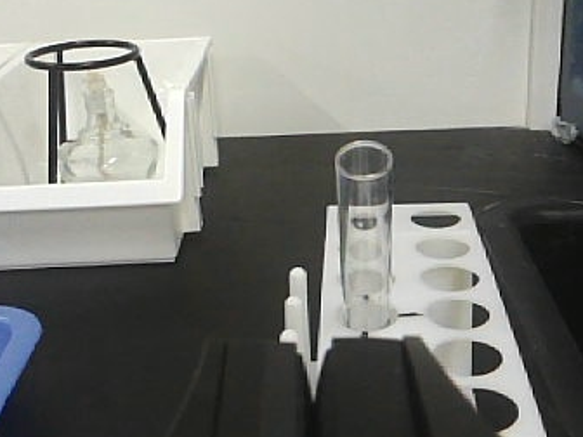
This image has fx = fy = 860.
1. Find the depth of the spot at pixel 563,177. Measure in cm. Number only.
69.7
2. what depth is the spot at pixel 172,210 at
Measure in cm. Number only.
57.0
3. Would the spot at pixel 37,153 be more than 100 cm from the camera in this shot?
No
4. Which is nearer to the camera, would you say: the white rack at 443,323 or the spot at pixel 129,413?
white rack at 443,323
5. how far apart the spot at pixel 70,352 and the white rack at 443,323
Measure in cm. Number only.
24.6
